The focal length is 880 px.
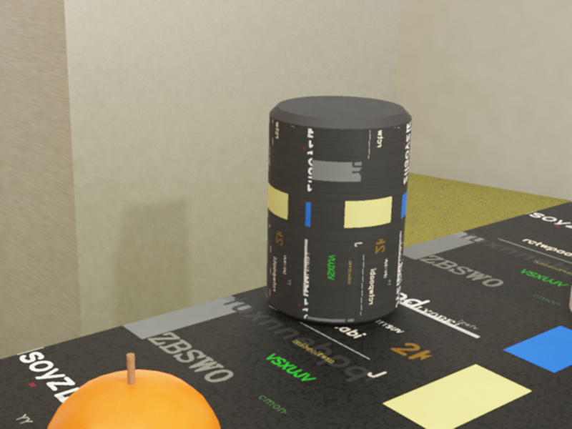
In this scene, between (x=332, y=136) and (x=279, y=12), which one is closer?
(x=332, y=136)

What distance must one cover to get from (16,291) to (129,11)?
46.6cm

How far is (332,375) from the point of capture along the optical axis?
1.337 ft

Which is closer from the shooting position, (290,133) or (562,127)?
(290,133)

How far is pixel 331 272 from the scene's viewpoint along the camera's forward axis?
445 millimetres

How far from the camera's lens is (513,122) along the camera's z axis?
9.639ft

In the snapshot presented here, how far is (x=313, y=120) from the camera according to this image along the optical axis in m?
0.43

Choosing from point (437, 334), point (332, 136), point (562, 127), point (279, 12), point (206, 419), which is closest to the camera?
point (206, 419)

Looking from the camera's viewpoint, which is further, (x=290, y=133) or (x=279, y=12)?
(x=279, y=12)

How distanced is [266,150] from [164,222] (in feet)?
0.59

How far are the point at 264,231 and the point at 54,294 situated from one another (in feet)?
0.99

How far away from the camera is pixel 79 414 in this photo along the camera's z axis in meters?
0.27

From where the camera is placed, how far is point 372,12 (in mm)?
1280

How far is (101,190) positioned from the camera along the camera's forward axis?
1073 millimetres

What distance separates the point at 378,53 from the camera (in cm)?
130.8

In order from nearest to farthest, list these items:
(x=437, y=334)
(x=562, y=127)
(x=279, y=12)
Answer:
(x=437, y=334)
(x=279, y=12)
(x=562, y=127)

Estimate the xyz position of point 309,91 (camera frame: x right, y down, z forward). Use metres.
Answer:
(0.034, -0.173, 1.243)

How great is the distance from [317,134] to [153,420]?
194 mm

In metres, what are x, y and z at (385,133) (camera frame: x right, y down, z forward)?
(0.048, -0.040, 0.429)

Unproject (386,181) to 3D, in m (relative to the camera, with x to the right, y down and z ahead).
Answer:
(0.050, -0.016, 0.438)

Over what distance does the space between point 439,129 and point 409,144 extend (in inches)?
106.18

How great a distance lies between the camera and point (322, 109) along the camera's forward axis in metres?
0.45

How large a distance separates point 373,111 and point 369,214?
5.2 centimetres
